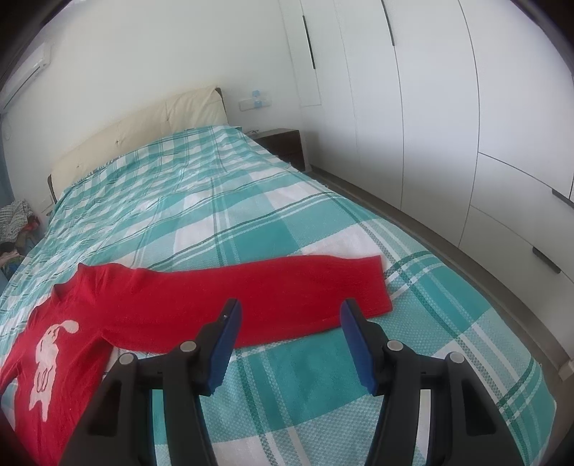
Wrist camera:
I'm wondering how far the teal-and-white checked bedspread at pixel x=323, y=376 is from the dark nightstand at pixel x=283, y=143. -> Approx. 151.3 centimetres.
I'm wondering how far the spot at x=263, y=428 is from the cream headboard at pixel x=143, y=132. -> Approx. 170.4 centimetres.
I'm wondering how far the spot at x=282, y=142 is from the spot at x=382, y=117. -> Approx. 73.5 centimetres.
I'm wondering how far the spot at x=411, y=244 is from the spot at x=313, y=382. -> Approx. 17.5 centimetres.
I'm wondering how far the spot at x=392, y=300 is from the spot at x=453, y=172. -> Approx. 79.6 centimetres.
